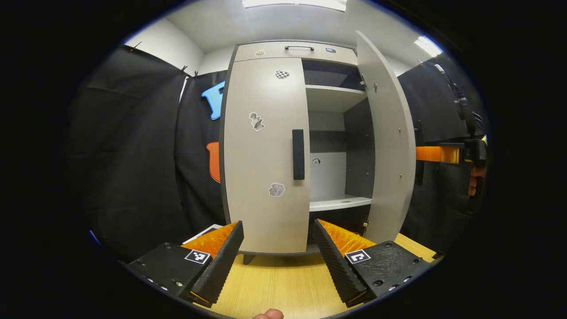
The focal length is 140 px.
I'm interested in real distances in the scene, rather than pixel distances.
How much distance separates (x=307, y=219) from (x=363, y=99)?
0.52 meters

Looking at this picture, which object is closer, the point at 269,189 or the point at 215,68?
the point at 269,189

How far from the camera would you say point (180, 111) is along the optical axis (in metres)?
0.72

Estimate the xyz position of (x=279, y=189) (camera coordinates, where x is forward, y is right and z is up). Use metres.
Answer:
(0.382, -0.009, -0.087)

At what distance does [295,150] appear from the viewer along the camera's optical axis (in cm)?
34.5

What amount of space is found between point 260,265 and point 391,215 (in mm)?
517

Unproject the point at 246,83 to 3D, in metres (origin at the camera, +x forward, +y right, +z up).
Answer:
(0.366, -0.113, 0.276)

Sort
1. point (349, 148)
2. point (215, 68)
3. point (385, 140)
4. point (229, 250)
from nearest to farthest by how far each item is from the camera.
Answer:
point (229, 250)
point (385, 140)
point (349, 148)
point (215, 68)

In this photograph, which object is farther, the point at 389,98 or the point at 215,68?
the point at 215,68

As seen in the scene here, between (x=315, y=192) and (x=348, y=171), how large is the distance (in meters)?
0.20

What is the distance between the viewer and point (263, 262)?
433 millimetres

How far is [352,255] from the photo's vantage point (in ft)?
0.21

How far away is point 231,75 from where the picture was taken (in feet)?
1.19

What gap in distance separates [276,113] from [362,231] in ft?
1.95

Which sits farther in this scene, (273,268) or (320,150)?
(320,150)

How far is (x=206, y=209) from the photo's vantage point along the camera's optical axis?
0.80 m

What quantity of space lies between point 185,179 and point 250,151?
2.243 ft

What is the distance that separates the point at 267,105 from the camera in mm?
371

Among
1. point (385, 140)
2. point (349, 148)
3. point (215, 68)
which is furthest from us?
point (215, 68)

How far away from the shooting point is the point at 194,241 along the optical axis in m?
0.08

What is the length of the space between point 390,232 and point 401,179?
195 mm

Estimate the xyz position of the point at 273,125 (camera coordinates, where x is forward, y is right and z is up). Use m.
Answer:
(0.374, -0.025, 0.113)

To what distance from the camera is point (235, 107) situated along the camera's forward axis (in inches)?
14.51
